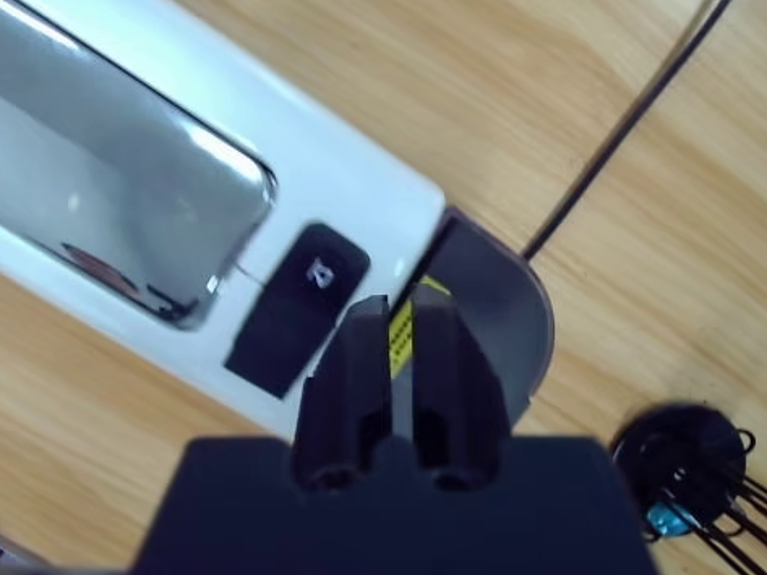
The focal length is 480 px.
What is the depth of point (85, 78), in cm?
12.0
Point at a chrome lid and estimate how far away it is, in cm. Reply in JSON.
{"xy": [73, 174], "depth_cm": 12.3}
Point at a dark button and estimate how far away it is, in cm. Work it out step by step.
Location: (295, 303)
Opposite edges: (251, 381), (343, 236)
Size in pixels = sqrt((343 - 251)^2 + (381 - 236)^2) = 172 px
Real size: about 4.8 cm
Depth = focal length * real size / size in pixels = 480 * 4.8 / 172 = 13.4 cm
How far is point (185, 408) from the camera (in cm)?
35.8
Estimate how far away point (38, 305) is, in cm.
34.0
